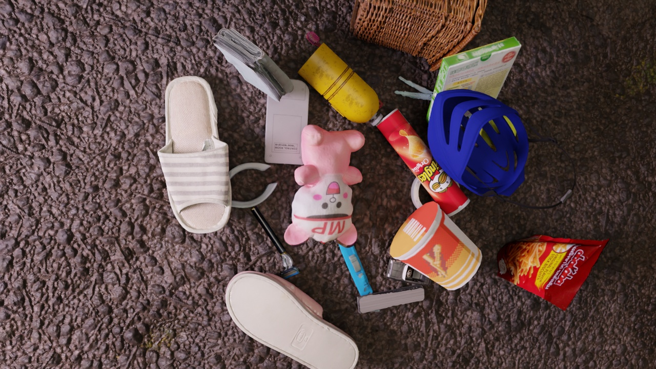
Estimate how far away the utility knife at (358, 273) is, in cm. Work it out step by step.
Opposite edges: (346, 247), (367, 295)
Physical size parallel to the image plane ≈ 9.9 cm
Apparent size = √((367 - 346)² + (295 - 247)²) = 52 px
Focal length ≈ 470 px
Distance = focal length × physical size / apparent size = 470 × 9.9 / 52 = 89.5 cm
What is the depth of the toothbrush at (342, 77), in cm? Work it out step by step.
Opposite edges: (305, 35), (381, 107)
Physical size parallel to the image plane ≈ 19.0 cm
Apparent size = √((381 - 305)² + (107 - 35)²) = 105 px
Distance = focal length × physical size / apparent size = 470 × 19.0 / 105 = 85.0 cm
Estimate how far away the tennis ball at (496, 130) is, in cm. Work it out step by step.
Opposite edges: (484, 140), (512, 123)
Physical size parallel to the image plane ≈ 6.2 cm
Apparent size = √((512 - 484)² + (140 - 123)²) = 33 px
Distance = focal length × physical size / apparent size = 470 × 6.2 / 33 = 88.3 cm
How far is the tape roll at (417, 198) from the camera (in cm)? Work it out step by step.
Opposite edges: (411, 185), (459, 211)
Physical size parallel to the image plane ≈ 10.6 cm
Apparent size = √((459 - 411)² + (211 - 185)²) = 55 px
Distance = focal length × physical size / apparent size = 470 × 10.6 / 55 = 90.6 cm
